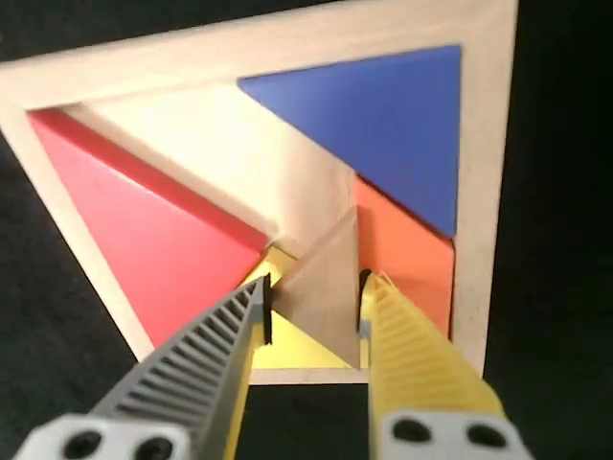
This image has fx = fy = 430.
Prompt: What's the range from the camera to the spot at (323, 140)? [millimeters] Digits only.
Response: 107

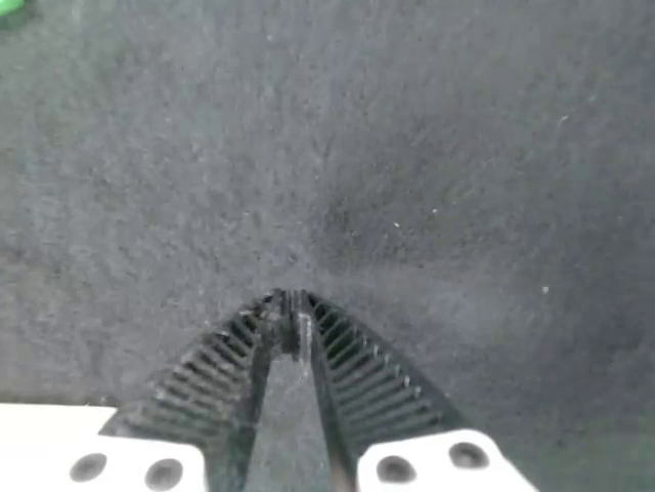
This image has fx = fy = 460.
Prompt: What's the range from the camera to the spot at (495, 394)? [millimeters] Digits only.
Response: 152

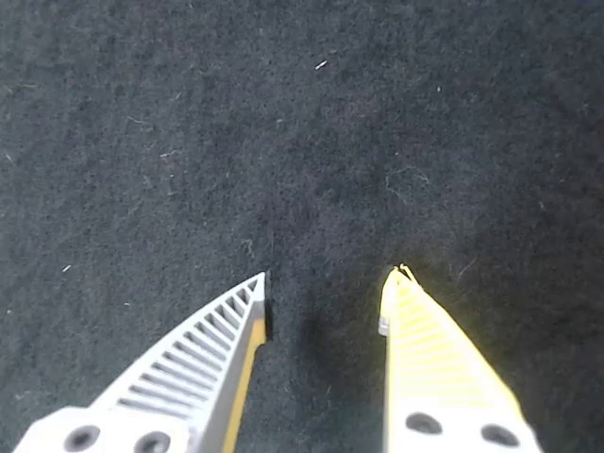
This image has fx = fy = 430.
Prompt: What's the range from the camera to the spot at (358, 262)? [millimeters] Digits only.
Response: 137

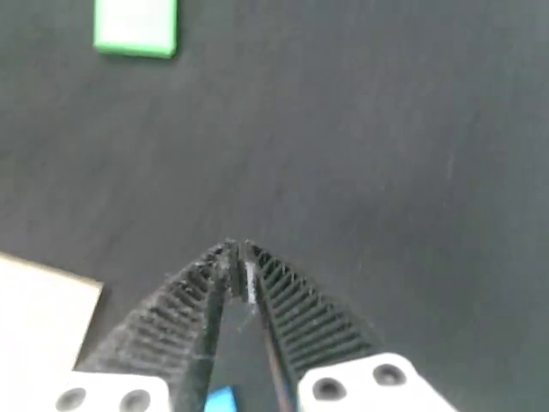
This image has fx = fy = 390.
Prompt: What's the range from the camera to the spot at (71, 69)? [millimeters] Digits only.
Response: 197

